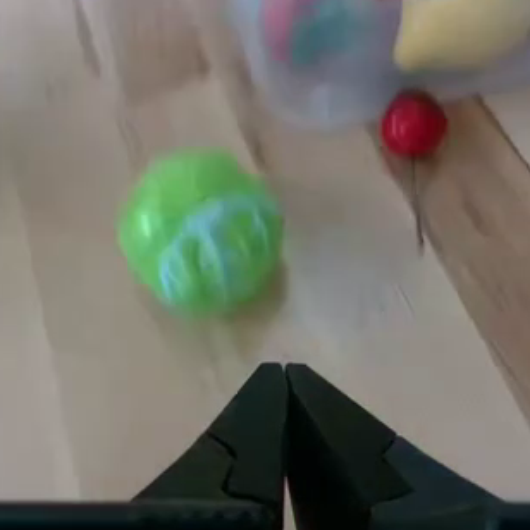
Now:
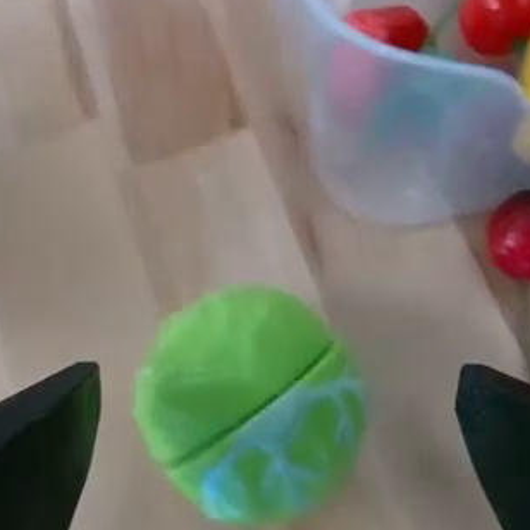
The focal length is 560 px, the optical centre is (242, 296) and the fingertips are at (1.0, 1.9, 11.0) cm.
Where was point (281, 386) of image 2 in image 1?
[211, 192]
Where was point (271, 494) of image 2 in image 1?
[206, 269]
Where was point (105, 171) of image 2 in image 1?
[107, 111]
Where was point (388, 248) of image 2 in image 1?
[314, 148]
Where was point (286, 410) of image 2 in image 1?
[215, 207]
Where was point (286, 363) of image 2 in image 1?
[217, 183]
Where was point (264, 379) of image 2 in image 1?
[201, 191]
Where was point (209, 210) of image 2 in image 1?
[182, 131]
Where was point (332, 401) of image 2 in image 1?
[255, 214]
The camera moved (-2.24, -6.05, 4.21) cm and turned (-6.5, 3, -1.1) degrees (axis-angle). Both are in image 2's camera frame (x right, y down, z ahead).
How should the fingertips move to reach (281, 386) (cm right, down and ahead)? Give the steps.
In image 1: (211, 192)
Lens distortion: small
Without the rotation = (211, 192) rotated by (6.5, -3, 1.1) degrees = (183, 123)
Parallax in y = 123 - 386 = -263 px
Pixels from centre = 123 - 296 = -173 px
Depth = (focal length × move down - pixels from centre × move ahead) / parallax = (560 × (-6.05) - (-173) × 4.21) / (-263) = (-3388 - (-728.33)) / (-263) = -2659.67 / (-263) = 10.1 cm
Right of the camera = (x - centre x) × depth / focal length = (281 - 242) × 10.1 / 560 = 0.7 cm
Down from the camera = (y - centre y) × depth / focal length = (386 - 296) × 10.1 / 560 = 1.6 cm
Offset = (right, down, depth) - fingertips = (0.7, 1.6, 10.1) - (1.0, 1.9, 11.0) = (-0.3, -0.3, -0.9) cm
Between the fingers? yes
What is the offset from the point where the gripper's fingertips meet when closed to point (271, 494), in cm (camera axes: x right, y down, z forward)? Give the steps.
In image 1: (206, 269)
Lens distortion: small
Without the rotation = (206, 269) rotated by (6.5, -3, 1.1) degrees = (177, 203)
Parallax in y = 203 - 494 = -291 px
Pixels from centre = 203 - 296 = -93 px
Depth = (focal length × move down - pixels from centre × move ahead) / parallax = (560 × (-6.05) - (-93) × 4.21) / (-291) = (-3388 - (-391.53)) / (-291) = -2996.47 / (-291) = 10.3 cm
Right of the camera = (x - centre x) × depth / focal length = (271 - 242) × 10.3 / 560 = 0.5 cm
Down from the camera = (y - centre y) × depth / focal length = (494 - 296) × 10.3 / 560 = 3.6 cm
Offset = (right, down, depth) - fingertips = (0.5, 3.6, 10.3) - (1.0, 1.9, 11.0) = (-0.5, 1.7, -0.7) cm
Between the fingers? maybe
